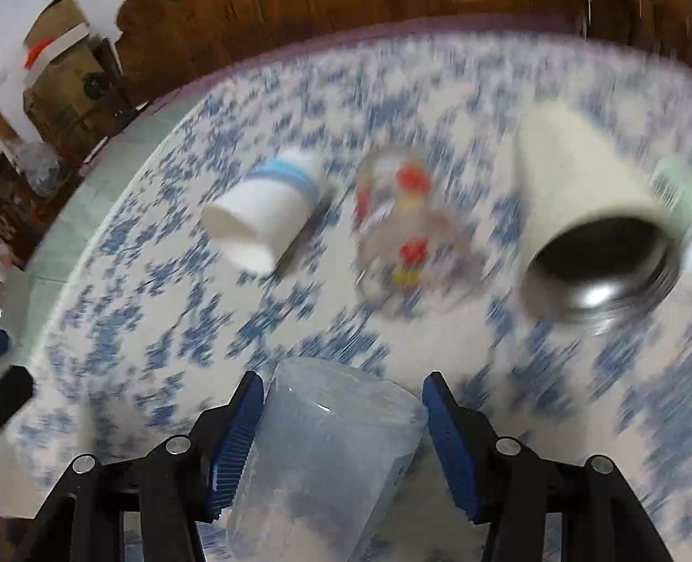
point 143,200 vs point 143,81 nearer ... point 143,200
closest between point 490,241 and the translucent plastic cup at pixel 323,475 ... the translucent plastic cup at pixel 323,475
camera-to-point 108,439 distance ... 20.9 centimetres
3D distance between point 490,241 and the translucent plastic cup at pixel 323,475 ... 18.2 centimetres
point 143,200 distance from point 449,103 ... 41.9 centimetres
real distance point 108,439 to point 143,81 ... 189.1 centimetres
more distant: point 449,103 or point 327,326 ... point 449,103
depth reading for point 117,238 ... 37.6 centimetres
